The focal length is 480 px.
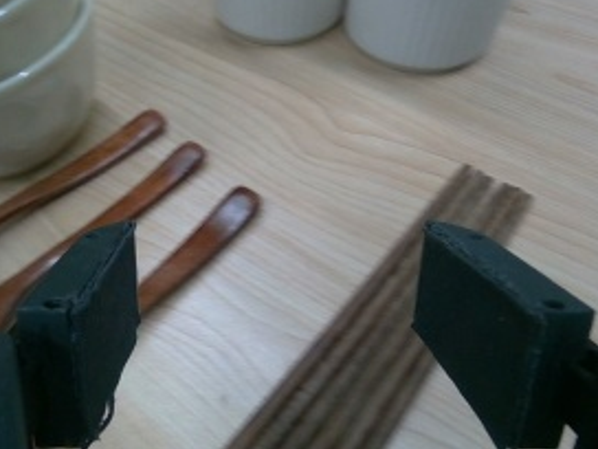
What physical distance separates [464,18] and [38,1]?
19.8 centimetres

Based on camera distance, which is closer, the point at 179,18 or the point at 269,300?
the point at 269,300

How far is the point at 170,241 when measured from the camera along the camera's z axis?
20.3 cm

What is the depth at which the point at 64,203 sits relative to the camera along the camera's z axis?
0.211 meters

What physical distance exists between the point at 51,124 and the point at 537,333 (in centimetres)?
19.8

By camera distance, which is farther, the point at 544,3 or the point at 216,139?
the point at 544,3

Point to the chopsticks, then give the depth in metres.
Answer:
(370, 320), 0.182 metres

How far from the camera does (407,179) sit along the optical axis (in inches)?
9.07

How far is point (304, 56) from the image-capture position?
0.936ft

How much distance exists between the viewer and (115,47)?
0.286 m

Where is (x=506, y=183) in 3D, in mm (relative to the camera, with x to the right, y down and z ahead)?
(91, -18, 227)

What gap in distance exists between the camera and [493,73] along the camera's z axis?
0.280m

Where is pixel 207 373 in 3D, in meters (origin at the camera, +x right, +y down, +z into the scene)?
(-0.033, 0.054, 0.170)

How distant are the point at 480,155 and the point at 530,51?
96 mm

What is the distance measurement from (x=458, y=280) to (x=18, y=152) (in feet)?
0.619

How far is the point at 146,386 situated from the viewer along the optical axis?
165 millimetres

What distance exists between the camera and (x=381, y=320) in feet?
0.599

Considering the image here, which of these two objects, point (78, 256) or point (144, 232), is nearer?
point (78, 256)
